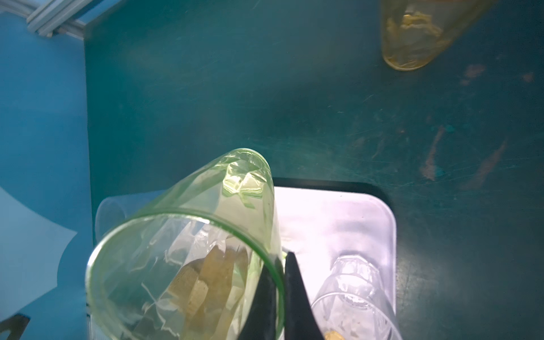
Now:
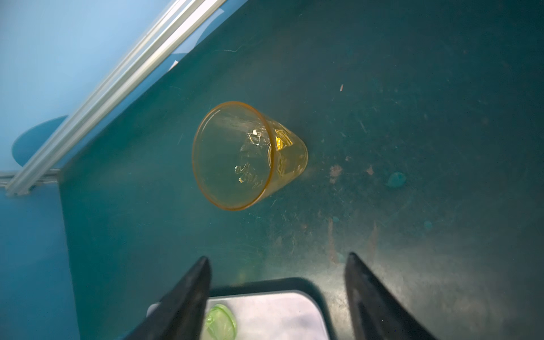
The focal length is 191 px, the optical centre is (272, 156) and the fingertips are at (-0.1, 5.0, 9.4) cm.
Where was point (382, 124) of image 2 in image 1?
out of view
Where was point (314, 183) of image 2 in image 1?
[435, 82]
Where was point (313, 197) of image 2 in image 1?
[427, 99]
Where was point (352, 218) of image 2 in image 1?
[475, 130]
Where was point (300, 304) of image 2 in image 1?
[365, 210]
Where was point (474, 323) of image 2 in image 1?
out of view
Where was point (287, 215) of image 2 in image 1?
[381, 114]
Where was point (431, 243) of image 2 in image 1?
out of view
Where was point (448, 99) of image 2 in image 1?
out of view
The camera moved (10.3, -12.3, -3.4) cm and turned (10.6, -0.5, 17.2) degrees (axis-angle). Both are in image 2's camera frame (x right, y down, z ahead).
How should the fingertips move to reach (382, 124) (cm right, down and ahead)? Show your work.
Match in image 1: out of view, so can't triangulate
Estimated depth: about 22.7 cm
Right of the camera: about 12.9 cm
Down from the camera: about -3.5 cm
Offset = (right, down, depth) - fingertips = (12.9, -3.5, 22.7) - (-0.1, 5.0, 9.4) = (13.0, -8.5, 13.3) cm
Between the fingers? no
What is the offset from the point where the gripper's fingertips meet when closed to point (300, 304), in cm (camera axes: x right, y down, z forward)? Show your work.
Match in image 1: (365, 210)
Lens distortion: small
With the camera's turn undone = (365, 210) rotated by (-10.6, 0.5, -17.2) degrees = (391, 217)
Shift in x = 391 - 300 = 91 px
Pixels from centre = 391 - 272 = 119 px
Depth = (focal length * move right - pixels from centre * move ahead) / shift = (191 * 10.3 - 119 * (-3.4)) / 91 = (1967.3 - (-404.6)) / 91 = 2371.9 / 91 = 26.1 cm
Right of the camera: about 3.7 cm
Down from the camera: about 19.0 cm
Offset = (right, down, depth) - fingertips = (3.7, 19.0, 26.1) - (-0.1, 5.0, 9.4) = (3.8, 14.0, 16.7) cm
Between the fingers? no
